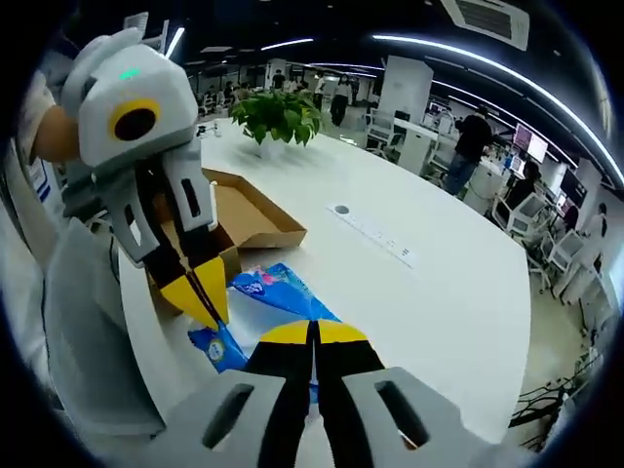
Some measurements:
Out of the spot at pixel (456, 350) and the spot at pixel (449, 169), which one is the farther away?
spot at pixel (449, 169)
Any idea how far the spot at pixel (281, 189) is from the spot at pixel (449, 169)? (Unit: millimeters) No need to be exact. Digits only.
2612
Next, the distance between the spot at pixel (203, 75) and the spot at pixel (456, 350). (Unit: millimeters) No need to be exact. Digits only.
7301
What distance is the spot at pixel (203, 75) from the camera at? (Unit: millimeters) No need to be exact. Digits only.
4240
